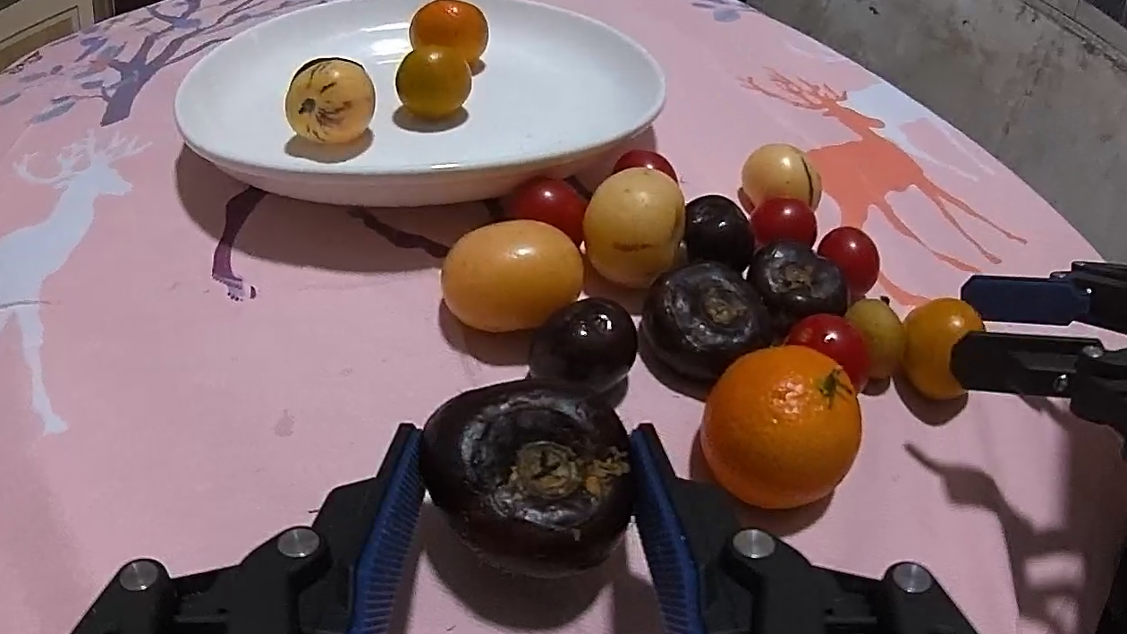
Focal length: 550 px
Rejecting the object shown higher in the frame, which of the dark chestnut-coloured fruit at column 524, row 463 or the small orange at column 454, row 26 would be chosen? the dark chestnut-coloured fruit
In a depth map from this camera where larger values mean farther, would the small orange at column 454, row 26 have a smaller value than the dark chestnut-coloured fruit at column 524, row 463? no
